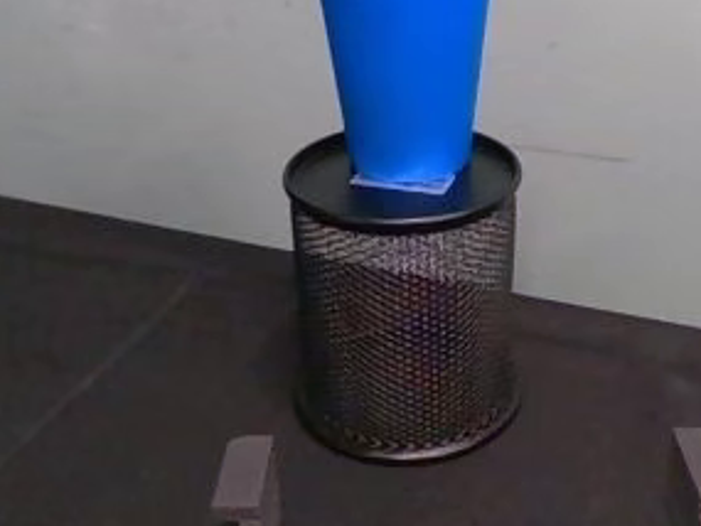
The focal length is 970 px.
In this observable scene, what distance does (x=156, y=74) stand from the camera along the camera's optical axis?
832mm

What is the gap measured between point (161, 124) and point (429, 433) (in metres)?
0.573

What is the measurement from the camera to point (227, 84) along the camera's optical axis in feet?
2.623

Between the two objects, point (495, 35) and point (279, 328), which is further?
point (495, 35)

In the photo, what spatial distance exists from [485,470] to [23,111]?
716 mm

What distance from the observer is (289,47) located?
75.4cm

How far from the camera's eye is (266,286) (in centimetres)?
46.3

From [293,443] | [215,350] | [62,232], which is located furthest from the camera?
[62,232]

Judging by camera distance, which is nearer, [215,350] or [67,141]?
[215,350]

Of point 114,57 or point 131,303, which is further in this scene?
point 114,57

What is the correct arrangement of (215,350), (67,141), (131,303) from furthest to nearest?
(67,141), (131,303), (215,350)

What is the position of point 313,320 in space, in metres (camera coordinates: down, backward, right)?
(0.020, -0.347, -0.013)

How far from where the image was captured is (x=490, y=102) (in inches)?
27.40

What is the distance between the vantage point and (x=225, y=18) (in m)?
0.768

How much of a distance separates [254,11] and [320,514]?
505 millimetres

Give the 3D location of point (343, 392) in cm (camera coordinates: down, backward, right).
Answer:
(4.5, -35.1, -0.2)

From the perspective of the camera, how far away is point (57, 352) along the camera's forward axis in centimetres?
42.9

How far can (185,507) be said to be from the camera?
34.6 centimetres

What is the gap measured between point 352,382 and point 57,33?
628mm

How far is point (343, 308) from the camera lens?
13.05 inches

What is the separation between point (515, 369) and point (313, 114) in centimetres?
44.0

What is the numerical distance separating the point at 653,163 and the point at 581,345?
0.299 m

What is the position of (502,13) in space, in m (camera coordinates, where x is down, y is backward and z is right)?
(-0.174, -0.658, 0.106)
